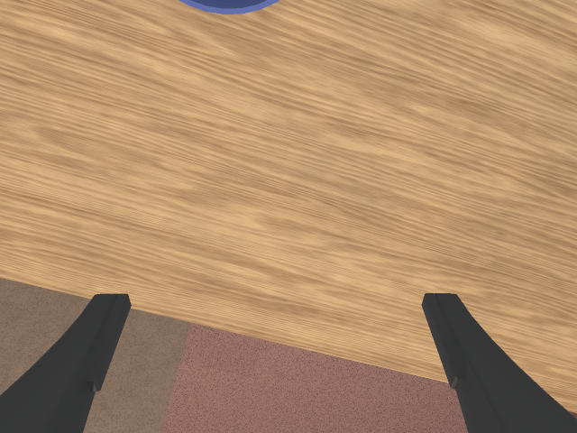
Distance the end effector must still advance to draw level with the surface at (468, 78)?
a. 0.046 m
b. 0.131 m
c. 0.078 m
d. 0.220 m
d
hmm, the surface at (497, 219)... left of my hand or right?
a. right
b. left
a
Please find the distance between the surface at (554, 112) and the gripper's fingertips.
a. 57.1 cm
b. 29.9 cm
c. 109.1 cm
b
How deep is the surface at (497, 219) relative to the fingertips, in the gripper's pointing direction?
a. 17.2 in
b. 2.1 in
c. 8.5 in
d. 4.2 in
c
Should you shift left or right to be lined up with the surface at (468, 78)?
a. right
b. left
a
